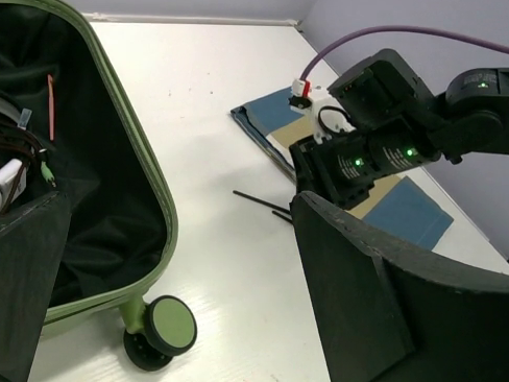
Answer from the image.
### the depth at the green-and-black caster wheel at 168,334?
36.8 cm

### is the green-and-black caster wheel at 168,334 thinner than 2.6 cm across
no

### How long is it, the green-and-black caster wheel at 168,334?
6.9 cm

